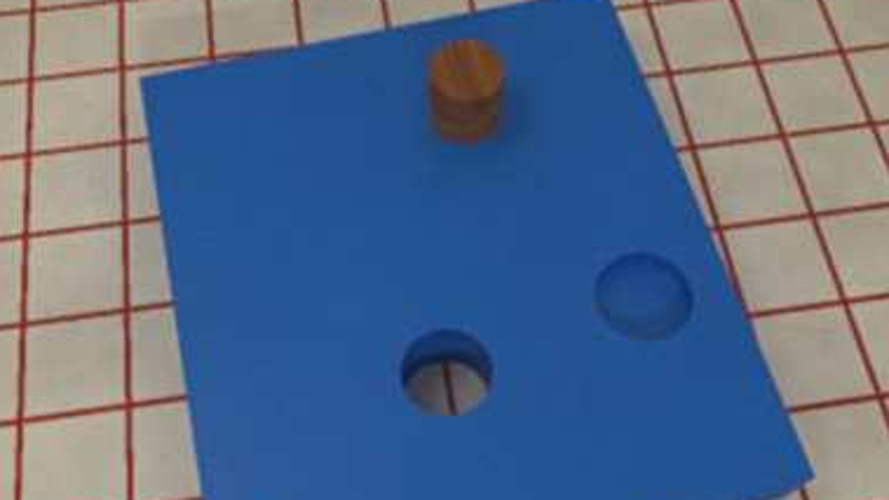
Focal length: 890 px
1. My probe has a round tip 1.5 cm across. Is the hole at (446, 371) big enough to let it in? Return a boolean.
true
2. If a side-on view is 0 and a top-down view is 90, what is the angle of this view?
61°
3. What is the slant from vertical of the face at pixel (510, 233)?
90°
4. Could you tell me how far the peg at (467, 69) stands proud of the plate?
2.6 cm
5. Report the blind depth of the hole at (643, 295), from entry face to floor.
0.8 cm
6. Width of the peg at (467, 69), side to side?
2.7 cm
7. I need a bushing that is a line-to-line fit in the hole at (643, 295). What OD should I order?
3.5 cm
